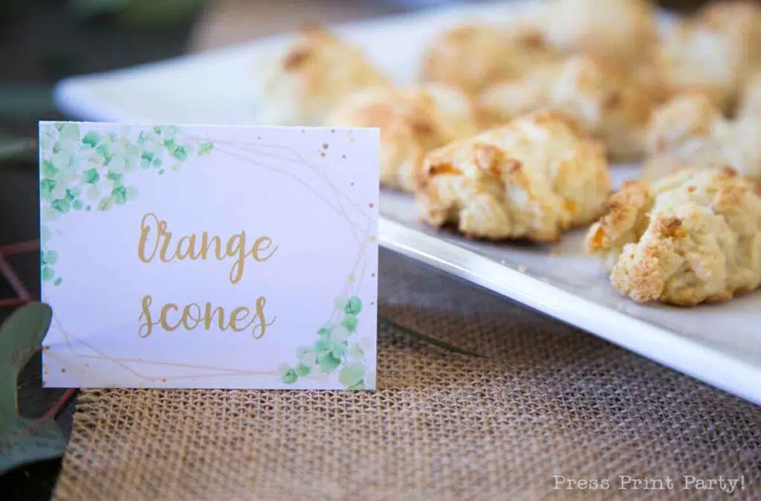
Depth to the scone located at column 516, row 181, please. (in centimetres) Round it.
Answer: It's roughly 37 cm from the lens.
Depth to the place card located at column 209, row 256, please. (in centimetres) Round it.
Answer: It's roughly 32 cm from the lens.
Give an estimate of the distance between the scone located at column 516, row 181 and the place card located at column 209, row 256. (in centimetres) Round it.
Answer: About 10 cm apart.
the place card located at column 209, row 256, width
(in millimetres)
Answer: roughly 88 mm
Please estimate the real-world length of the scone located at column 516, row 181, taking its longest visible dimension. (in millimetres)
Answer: 60 mm, roughly.
